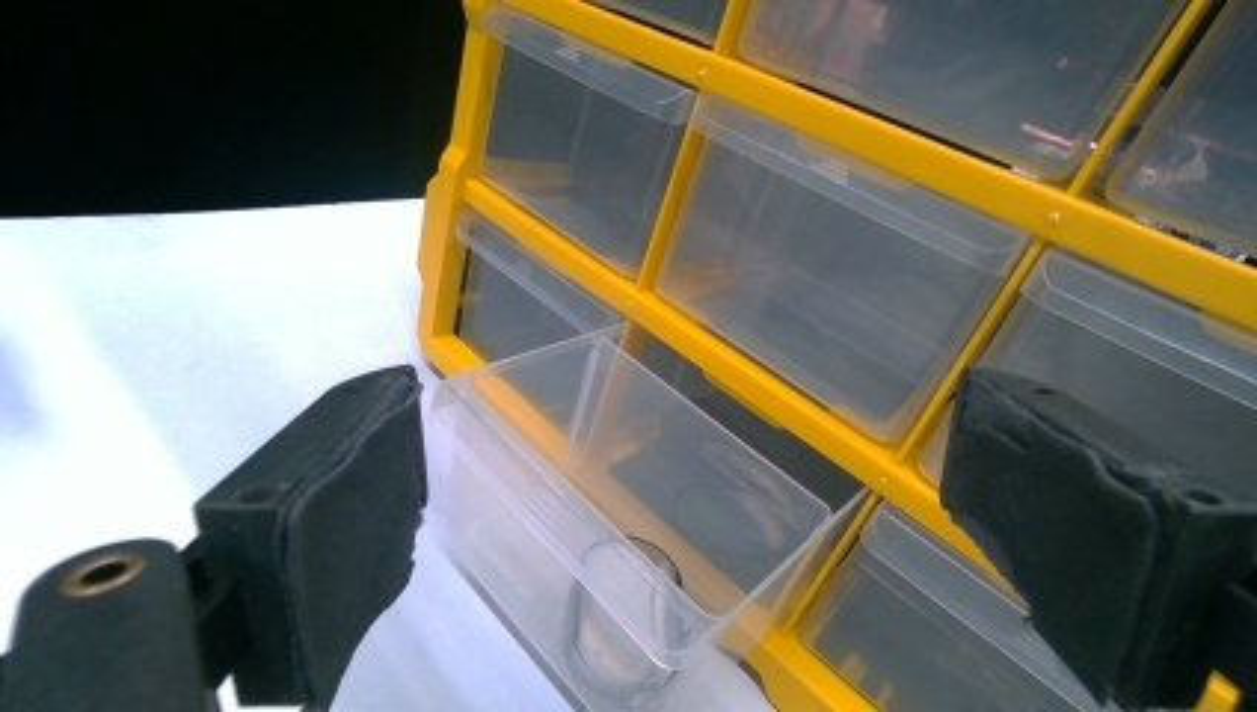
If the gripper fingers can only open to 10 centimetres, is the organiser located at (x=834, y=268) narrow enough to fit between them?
Yes.
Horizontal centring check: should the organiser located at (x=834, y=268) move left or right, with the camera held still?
Left.
